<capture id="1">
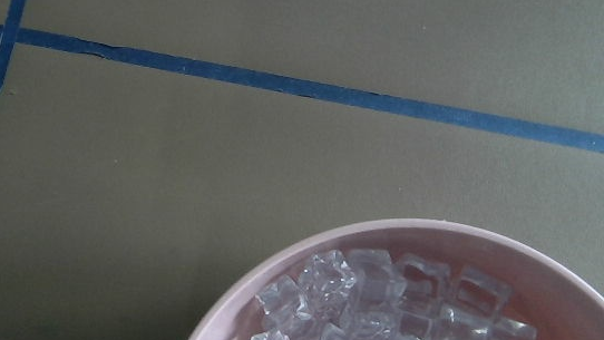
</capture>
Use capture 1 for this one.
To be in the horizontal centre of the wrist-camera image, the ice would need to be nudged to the left.
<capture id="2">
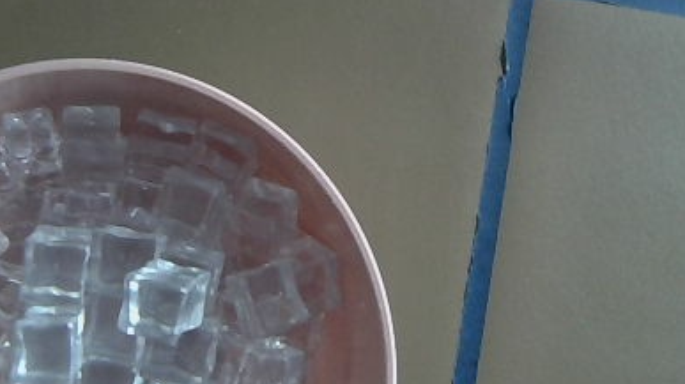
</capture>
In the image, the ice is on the left.
